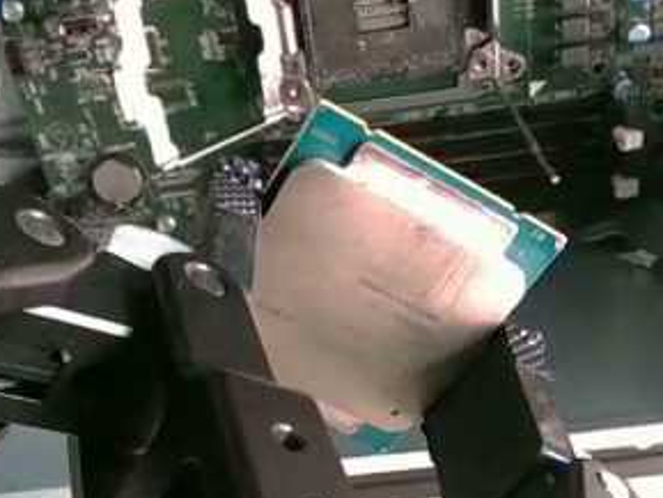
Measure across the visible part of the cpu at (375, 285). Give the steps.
Physical size ≈ 3.9 cm
Opposite edges: (262, 218), (473, 344)
Apparent size = √((473 - 262)² + (344 - 218)²) = 246 px
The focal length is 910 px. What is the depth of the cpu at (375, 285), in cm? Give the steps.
Distance = focal length · physical size / apparent size = 910 · 3.9 / 246 = 14.4 cm
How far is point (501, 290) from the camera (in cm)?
14.1
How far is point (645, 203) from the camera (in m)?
0.367
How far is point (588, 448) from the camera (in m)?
0.259
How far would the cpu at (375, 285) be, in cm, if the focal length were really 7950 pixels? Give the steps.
Distance = focal length · physical size / apparent size = 7950 · 3.9 / 246 = 126.0 cm
